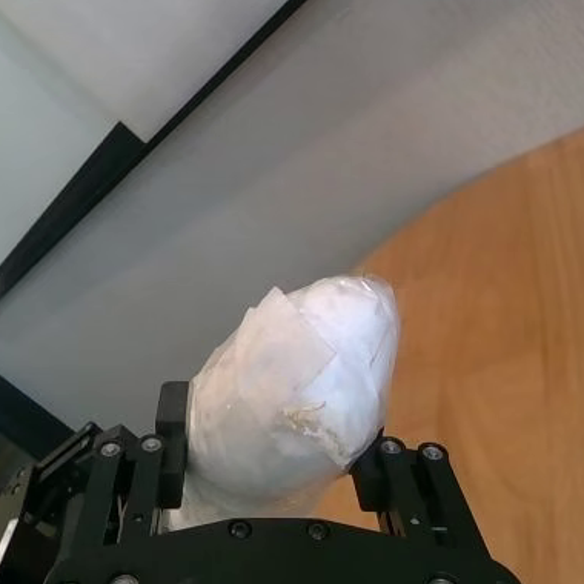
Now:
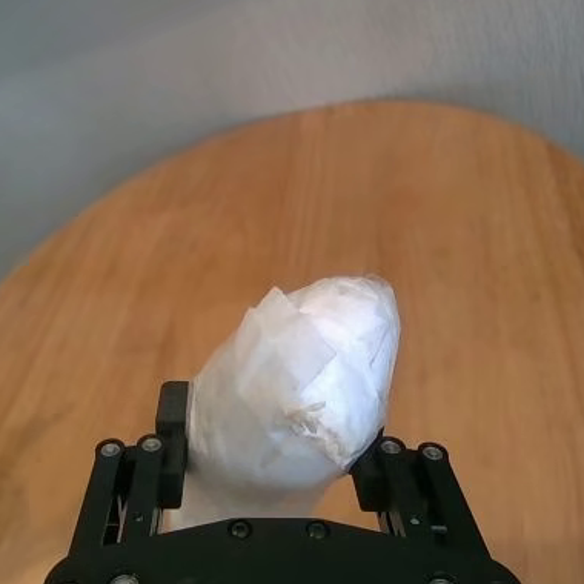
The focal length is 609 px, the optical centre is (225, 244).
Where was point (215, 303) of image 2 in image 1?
[487, 363]
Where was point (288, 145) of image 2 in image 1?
[520, 190]
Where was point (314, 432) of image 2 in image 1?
moved
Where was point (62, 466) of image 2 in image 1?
hidden
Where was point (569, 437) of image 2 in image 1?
out of view
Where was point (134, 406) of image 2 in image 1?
hidden
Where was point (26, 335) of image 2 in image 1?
hidden
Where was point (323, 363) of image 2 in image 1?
moved
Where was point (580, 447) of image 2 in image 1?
out of view
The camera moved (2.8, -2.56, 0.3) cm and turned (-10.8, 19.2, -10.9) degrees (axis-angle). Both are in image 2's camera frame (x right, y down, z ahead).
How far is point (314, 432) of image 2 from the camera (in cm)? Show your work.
Same point in image 1: it moved, so can't triangulate
Estimated depth ≈ 12.2 cm
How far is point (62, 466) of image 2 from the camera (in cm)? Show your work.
Same point in image 1: hidden, so can't triangulate
Estimated depth ≈ 40.1 cm
